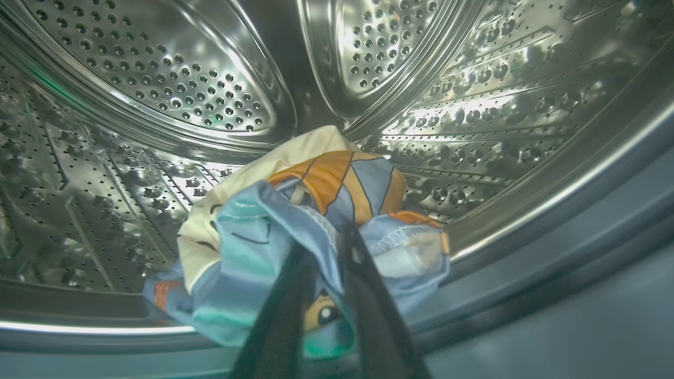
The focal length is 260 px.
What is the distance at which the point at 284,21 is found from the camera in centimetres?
27.1

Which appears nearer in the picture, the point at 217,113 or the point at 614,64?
the point at 614,64

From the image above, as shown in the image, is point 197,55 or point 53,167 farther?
point 197,55

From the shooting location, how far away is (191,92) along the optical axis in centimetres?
31.5

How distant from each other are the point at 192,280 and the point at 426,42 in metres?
0.36

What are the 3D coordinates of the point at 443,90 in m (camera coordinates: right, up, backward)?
(0.130, 0.135, -0.307)

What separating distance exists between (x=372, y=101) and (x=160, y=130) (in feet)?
0.93

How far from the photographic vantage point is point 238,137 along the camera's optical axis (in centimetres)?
35.9

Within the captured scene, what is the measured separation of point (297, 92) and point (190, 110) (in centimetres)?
13.9

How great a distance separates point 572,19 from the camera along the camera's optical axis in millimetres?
191

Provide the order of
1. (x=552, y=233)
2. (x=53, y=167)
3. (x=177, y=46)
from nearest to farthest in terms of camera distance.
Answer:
1. (x=552, y=233)
2. (x=53, y=167)
3. (x=177, y=46)

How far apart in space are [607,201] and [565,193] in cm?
1.3

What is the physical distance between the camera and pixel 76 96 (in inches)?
10.90

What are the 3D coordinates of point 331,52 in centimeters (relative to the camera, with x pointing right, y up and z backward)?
(-0.5, 18.1, -30.7)

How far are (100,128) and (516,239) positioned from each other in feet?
1.30

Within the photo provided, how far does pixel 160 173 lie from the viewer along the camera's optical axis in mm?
298

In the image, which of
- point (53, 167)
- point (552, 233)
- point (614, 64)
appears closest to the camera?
point (552, 233)

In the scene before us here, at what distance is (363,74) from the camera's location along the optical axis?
34.2cm

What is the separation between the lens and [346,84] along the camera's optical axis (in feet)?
1.12

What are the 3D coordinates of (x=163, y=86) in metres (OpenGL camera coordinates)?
(-0.207, 0.140, -0.304)

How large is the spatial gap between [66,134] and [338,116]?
0.30 meters

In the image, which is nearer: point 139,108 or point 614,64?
point 614,64

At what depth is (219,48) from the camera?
11.14 inches
